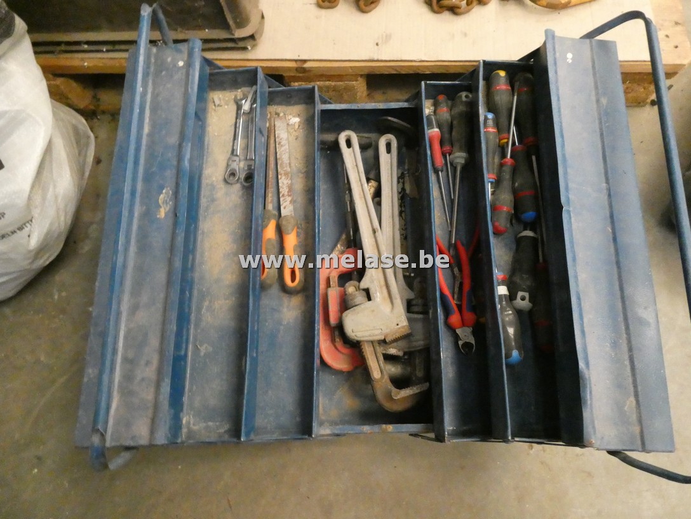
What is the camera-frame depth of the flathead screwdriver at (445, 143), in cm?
78.0
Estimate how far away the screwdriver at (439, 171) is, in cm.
77.0
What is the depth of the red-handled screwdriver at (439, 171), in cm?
77.0
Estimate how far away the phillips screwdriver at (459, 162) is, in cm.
76.4
